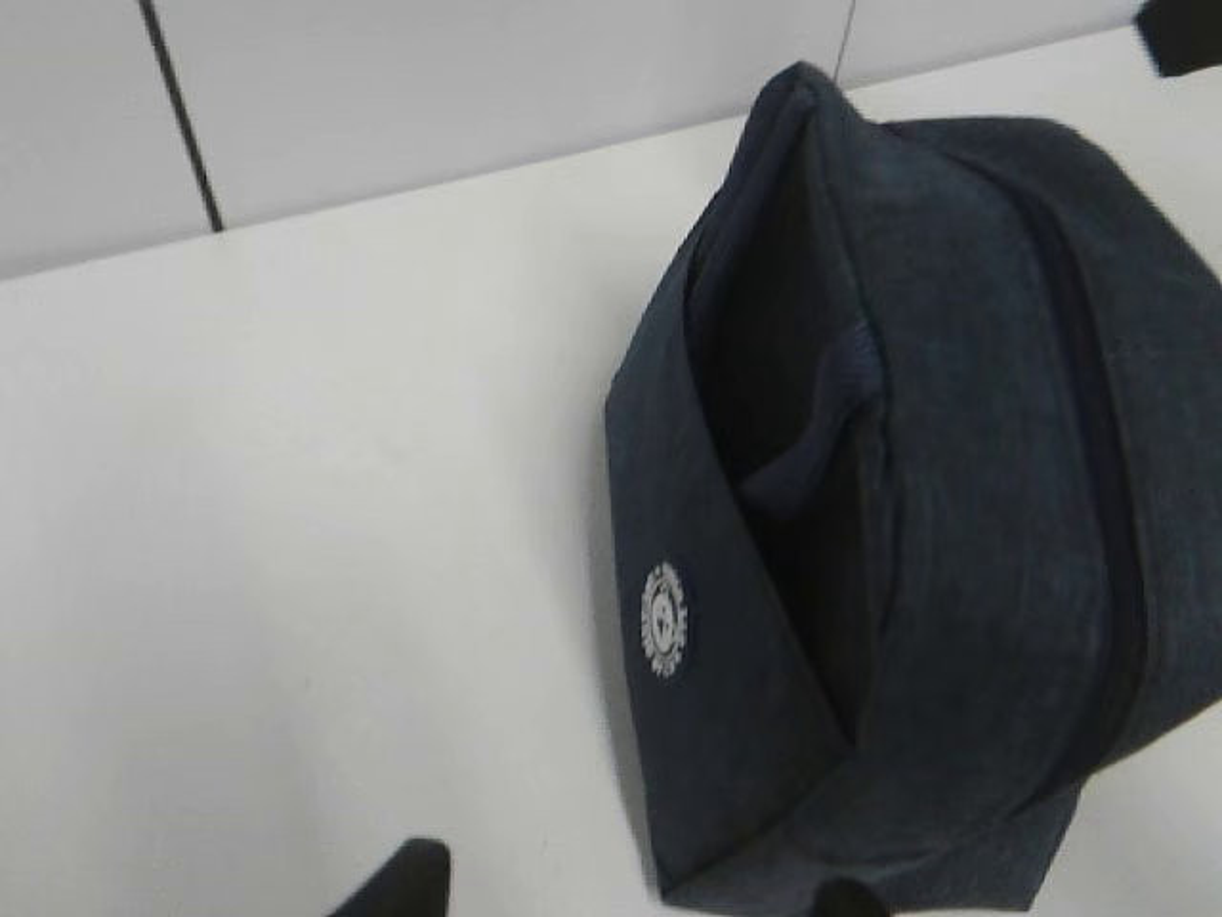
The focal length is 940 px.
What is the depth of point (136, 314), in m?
0.44
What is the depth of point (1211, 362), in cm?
22.7
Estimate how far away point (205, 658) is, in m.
0.34
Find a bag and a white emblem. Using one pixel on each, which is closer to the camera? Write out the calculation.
Bag: pixel (913, 405), depth ≈ 20.0 cm
White emblem: pixel (663, 610), depth ≈ 29.4 cm
Compare the depths: 20.0 < 29.4
Answer: bag
